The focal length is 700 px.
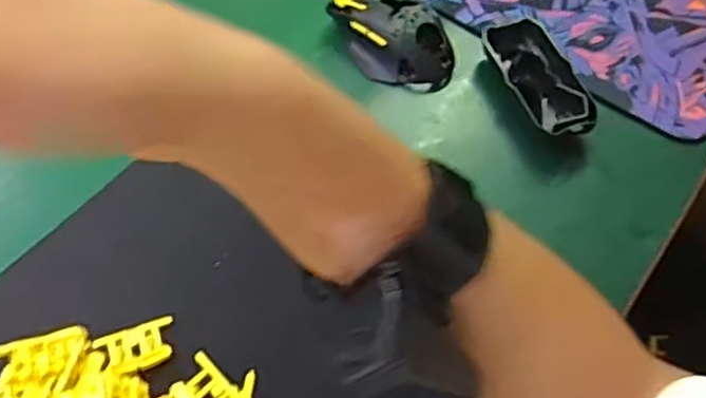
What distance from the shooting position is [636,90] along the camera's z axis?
1.785 ft

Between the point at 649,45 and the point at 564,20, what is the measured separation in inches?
2.93

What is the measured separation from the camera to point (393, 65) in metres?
0.542

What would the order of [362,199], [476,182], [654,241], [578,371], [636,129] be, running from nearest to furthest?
[362,199]
[578,371]
[654,241]
[636,129]
[476,182]

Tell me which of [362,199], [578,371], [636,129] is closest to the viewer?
[362,199]

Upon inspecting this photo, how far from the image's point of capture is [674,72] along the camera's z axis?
553mm

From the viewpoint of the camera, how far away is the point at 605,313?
304mm

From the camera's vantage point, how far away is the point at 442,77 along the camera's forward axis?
1.789ft

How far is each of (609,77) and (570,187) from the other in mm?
104

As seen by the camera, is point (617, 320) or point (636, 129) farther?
point (636, 129)

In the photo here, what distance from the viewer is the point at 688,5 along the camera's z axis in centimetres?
59.1

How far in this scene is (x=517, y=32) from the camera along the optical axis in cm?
55.4

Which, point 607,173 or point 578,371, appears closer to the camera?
point 578,371

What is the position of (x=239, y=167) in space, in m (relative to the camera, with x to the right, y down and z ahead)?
(-0.037, -0.011, 0.229)

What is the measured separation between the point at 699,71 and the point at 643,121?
79mm

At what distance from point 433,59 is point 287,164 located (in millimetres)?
343

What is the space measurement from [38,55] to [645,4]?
1.837ft

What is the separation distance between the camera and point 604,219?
0.505 metres

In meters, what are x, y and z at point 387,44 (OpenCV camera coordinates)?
(0.028, -0.121, 0.538)

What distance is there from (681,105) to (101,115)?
49.0 centimetres

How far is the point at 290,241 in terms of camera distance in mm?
254

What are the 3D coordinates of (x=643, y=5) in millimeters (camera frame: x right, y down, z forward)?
(256, -170, 592)

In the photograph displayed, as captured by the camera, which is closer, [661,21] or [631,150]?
[631,150]
